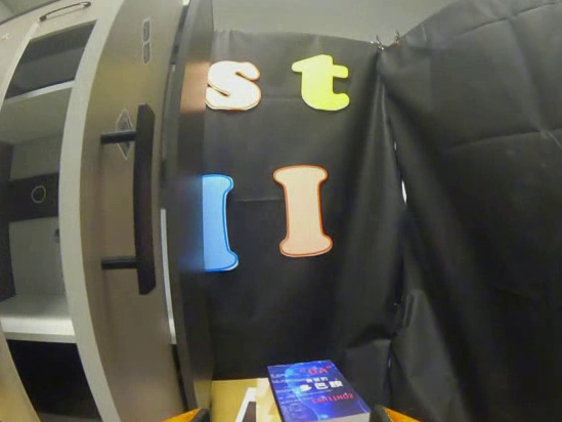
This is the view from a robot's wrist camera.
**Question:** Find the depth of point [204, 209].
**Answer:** About 93.0 centimeters

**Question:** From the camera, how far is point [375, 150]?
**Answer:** About 109.5 centimeters

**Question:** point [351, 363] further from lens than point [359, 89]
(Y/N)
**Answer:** N

